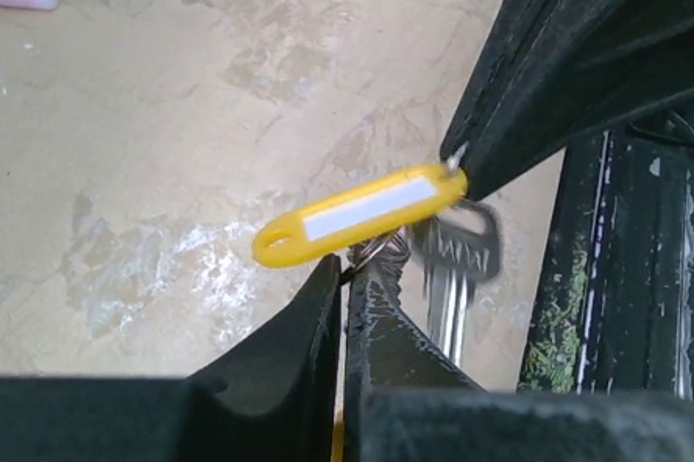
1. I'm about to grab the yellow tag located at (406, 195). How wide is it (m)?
0.012 m
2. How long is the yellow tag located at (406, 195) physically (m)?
0.052 m
